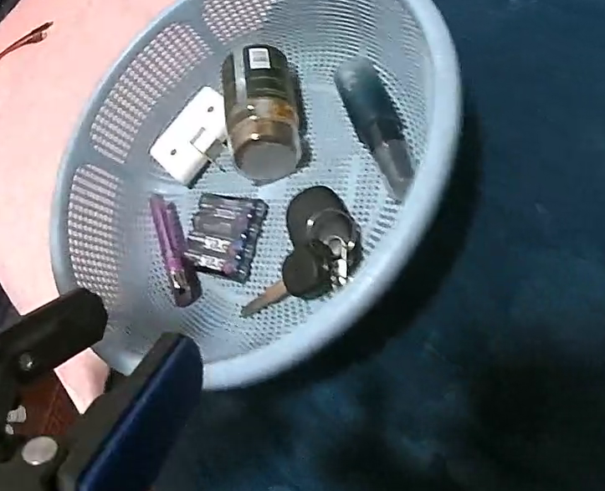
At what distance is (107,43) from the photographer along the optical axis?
1.520 feet

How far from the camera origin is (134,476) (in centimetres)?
8.3

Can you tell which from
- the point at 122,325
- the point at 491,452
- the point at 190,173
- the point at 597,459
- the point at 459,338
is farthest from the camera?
the point at 190,173

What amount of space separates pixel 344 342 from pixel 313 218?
6.9cm

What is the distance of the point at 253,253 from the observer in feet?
1.007

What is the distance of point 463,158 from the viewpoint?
0.862 ft

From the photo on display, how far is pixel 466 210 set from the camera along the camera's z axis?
9.96 inches

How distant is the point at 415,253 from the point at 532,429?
0.106 metres

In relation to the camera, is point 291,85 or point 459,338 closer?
point 459,338

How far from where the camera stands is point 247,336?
0.288 m

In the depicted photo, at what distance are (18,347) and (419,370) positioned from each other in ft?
0.586

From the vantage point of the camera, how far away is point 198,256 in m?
0.314

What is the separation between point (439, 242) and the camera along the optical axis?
0.255 meters

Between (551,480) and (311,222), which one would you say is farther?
(311,222)

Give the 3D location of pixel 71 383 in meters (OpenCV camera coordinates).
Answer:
(-0.186, 0.109, 0.370)

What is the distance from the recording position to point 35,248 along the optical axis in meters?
0.424

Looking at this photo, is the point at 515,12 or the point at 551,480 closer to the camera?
the point at 551,480

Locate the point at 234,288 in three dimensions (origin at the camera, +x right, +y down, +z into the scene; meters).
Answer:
(-0.041, 0.026, 0.307)

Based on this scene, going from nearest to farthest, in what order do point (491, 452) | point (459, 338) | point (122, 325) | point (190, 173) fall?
point (491, 452)
point (459, 338)
point (122, 325)
point (190, 173)

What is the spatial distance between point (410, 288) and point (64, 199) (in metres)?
0.220

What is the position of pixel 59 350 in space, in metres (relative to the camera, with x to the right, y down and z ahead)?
(-0.075, 0.032, 0.143)

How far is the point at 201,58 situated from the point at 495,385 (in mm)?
285

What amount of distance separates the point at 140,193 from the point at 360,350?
0.193m
